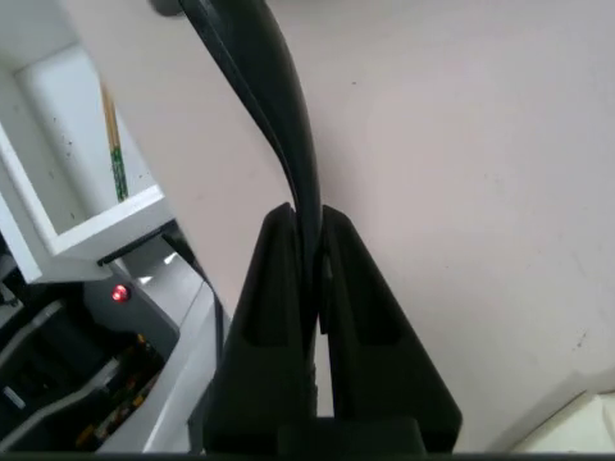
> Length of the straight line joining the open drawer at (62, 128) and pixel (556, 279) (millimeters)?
637 mm
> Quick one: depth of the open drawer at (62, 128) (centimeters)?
58.6 cm
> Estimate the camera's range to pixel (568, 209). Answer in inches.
7.2 in
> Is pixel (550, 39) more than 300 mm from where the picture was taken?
no
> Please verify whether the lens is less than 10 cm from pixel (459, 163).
no
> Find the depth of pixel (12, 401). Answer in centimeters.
71.5 cm
